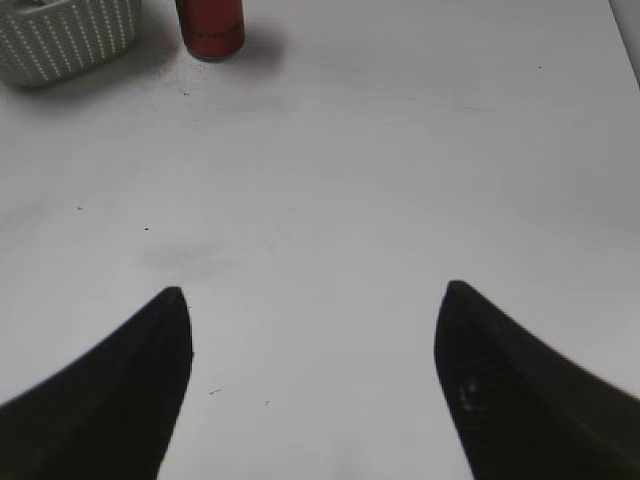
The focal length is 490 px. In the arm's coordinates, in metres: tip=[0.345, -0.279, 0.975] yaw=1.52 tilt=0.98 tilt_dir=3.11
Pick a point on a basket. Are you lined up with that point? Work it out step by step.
Basket: at (52, 42)
Going straight down, the gripper lands at: (323, 439)
Error right in the image ≈ -0.198 m
Error up in the image ≈ 0.273 m
Image right, in the arm's axes = (cos(yaw), sin(yaw)) = (cos(1.52), sin(1.52)) = (0.051, 0.999)
Image up, in the arm's axes = (-sin(yaw), cos(yaw)) = (-0.999, 0.051)
Move = error right * image right + error up * image up = -0.198 * (0.051, 0.999) + 0.273 * (-0.999, 0.051) = (-0.283, -0.184) m
Goal = tip + move = (0.345, -0.279) + (-0.283, -0.184) = (0.062, -0.463) m
Distance to move = sqrt((-0.283)^2 + (-0.184)^2) = 0.338 m
Lined up (within 0.02 m)? 0.338 >= 0.02, so no
